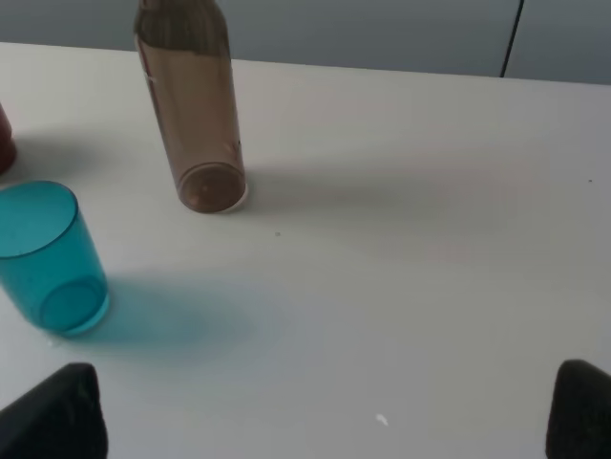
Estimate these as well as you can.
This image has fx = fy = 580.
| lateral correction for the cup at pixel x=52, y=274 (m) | left: 0.160 |
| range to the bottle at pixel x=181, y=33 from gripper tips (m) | 0.324 |
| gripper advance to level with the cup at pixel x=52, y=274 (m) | 0.244 |
